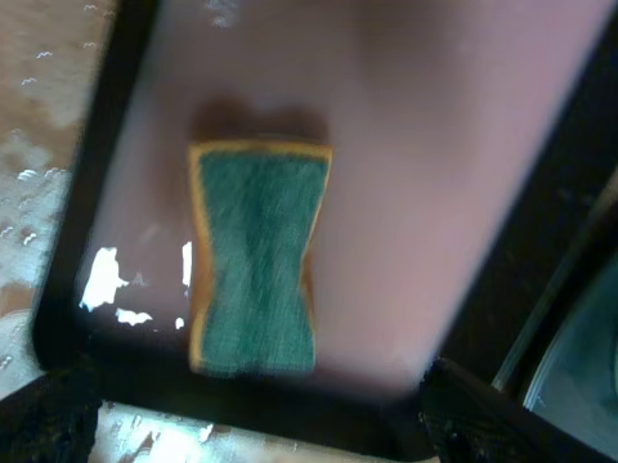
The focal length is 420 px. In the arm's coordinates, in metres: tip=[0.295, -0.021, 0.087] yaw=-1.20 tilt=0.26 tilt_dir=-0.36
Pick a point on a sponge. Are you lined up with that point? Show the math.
Sponge: pixel (256, 178)
Going straight down, the gripper lands at: (228, 272)
Error right in the picture: about 0.010 m
Error up in the picture: about 0.037 m
Picture right, in the arm's axes = (cos(yaw), sin(yaw)) = (cos(-1.20), sin(-1.20)) = (0.362, -0.932)
Picture up, in the arm's axes = (-sin(yaw), cos(yaw)) = (0.932, 0.362)
Move = error right * picture right + error up * picture up = 0.010 * (0.362, -0.932) + 0.037 * (0.932, 0.362) = (0.038, 0.004) m
New position = tip + move = (0.295, -0.021) + (0.038, 0.004) = (0.333, -0.017) m
Length of the move = sqrt(0.038^2 + 0.004^2) = 0.038 m
Lined up (within 0.02 m)? 0.038 >= 0.02, so no
